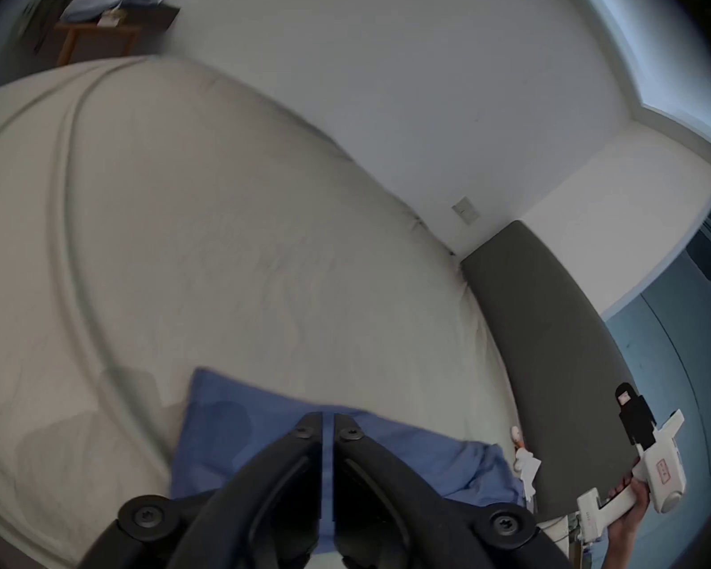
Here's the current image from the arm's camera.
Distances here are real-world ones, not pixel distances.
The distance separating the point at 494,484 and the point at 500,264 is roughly 120.8 cm.
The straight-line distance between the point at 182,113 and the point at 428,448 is 83.0 cm.
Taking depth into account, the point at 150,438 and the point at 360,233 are 59.7 cm apart.
